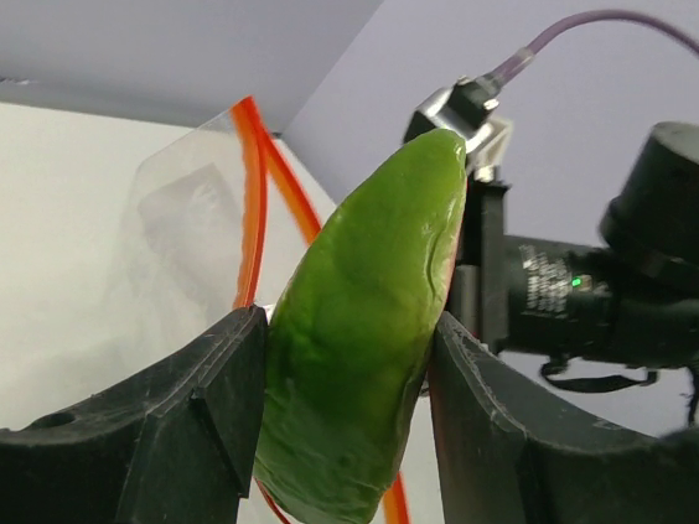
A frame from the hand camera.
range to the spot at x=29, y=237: 18 in.
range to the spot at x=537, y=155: 30 in.
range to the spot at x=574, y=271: 9 in.
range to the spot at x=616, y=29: 27 in.
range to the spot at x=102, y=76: 26 in.
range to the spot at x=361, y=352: 5 in.
